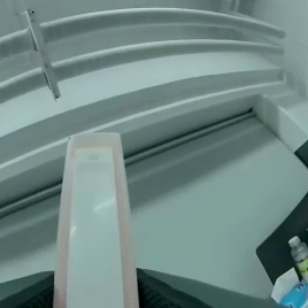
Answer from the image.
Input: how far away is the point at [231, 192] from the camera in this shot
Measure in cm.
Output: Looks like 105.1 cm.
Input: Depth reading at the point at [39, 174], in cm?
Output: 76.4 cm.
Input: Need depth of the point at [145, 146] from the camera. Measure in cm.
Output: Approximately 113.5 cm.
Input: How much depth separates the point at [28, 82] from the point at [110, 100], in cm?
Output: 35.4 cm.
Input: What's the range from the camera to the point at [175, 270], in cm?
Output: It's roughly 70.7 cm from the lens.
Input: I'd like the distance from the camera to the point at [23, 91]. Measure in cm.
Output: 65.7 cm or so.
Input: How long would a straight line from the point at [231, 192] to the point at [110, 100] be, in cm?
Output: roughly 89.9 cm
